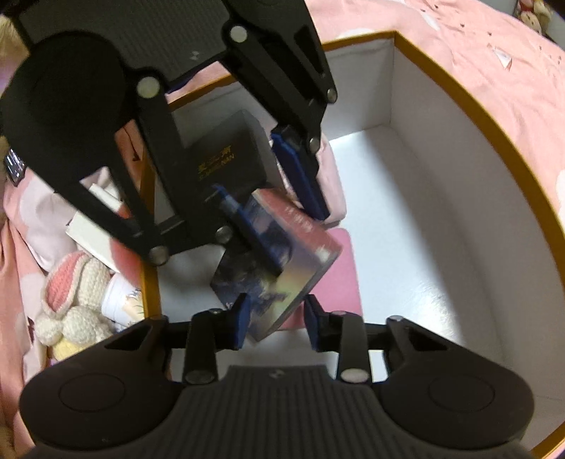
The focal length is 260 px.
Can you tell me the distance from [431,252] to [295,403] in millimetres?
201

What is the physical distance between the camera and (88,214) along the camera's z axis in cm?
7.0

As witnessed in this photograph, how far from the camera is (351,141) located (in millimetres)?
244

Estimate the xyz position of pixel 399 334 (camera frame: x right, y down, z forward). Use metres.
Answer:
(0.039, 0.032, 0.076)

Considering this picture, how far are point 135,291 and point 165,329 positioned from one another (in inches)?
5.78

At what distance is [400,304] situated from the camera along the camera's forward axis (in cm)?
19.0

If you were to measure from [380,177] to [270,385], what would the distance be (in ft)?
0.718

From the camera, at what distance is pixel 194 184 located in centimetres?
9.0

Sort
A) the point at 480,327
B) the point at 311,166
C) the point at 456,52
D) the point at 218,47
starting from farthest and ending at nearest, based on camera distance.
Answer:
the point at 456,52 > the point at 480,327 > the point at 311,166 > the point at 218,47

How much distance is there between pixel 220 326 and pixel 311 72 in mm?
114

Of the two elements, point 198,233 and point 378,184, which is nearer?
point 198,233

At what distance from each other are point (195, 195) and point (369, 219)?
165 mm

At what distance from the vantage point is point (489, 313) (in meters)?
0.173

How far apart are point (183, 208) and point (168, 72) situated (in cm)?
4.8

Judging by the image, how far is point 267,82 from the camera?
9.2 cm

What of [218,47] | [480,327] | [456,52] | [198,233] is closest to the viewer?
[218,47]

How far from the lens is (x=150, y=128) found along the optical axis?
71 millimetres

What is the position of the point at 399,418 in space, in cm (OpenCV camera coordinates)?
(2.4, 3.6, 3.9)

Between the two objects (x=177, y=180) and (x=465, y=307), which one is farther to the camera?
(x=465, y=307)

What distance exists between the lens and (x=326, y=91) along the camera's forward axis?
111mm

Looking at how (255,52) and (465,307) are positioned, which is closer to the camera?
(255,52)

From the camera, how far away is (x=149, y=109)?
0.068m

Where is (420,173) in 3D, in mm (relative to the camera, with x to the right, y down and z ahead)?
(137, -61, 223)
